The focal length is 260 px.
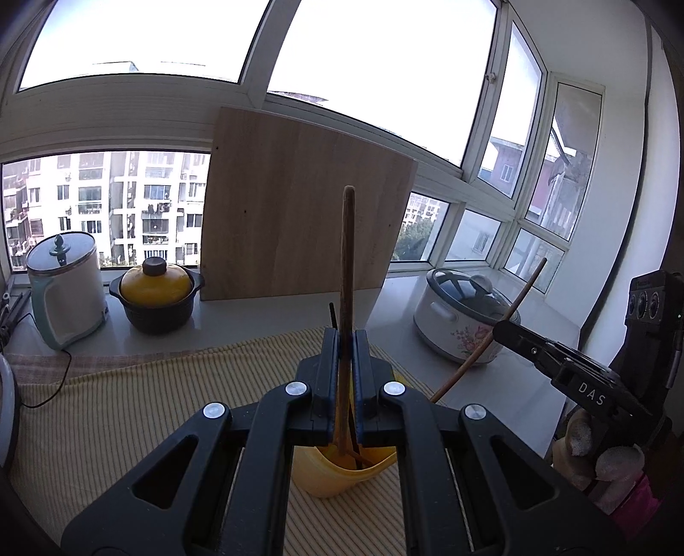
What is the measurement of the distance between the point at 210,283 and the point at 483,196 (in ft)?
3.980

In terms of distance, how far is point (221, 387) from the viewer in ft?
1.148

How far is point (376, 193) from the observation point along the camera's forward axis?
677 millimetres

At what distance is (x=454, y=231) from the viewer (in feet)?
3.674

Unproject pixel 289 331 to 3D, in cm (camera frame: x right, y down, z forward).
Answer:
(-11.1, 12.5, 53.4)

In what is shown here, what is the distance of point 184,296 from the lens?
16.31 inches

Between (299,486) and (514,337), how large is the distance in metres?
0.294

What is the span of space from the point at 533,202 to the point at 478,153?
97.2 cm

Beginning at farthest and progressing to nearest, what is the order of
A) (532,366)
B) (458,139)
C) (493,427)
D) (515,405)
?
1. (458,139)
2. (532,366)
3. (515,405)
4. (493,427)

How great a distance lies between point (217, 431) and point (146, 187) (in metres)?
0.599

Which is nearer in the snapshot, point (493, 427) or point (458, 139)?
point (493, 427)

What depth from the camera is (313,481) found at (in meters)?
0.212

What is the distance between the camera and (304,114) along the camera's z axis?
0.541 m

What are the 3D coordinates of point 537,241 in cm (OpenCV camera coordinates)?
(134.9, -21.0, 146.0)

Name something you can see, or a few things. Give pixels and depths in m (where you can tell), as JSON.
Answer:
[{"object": "large wooden board", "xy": [299, 214], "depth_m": 0.579}, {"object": "thin dark stick", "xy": [332, 314]}, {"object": "pale kettle", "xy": [64, 287]}, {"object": "yellow striped cloth", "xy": [141, 398], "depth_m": 0.268}, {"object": "pale table", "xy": [265, 329], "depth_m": 0.516}, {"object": "glass lid", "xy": [467, 293]}]

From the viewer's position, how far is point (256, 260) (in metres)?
0.568

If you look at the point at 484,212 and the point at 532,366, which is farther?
the point at 484,212

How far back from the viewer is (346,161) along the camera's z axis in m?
0.585
